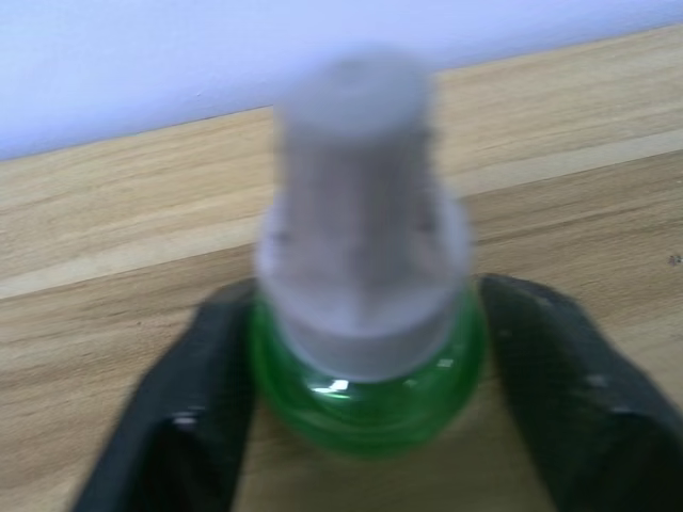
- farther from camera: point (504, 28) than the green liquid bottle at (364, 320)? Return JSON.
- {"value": true}
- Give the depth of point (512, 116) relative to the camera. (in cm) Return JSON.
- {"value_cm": 14.0}
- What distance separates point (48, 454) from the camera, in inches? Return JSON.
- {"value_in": 3.8}
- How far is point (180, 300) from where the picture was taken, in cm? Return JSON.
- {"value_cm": 11.4}
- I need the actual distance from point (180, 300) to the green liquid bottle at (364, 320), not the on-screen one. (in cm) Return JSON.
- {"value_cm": 7.1}
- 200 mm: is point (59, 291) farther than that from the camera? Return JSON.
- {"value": false}
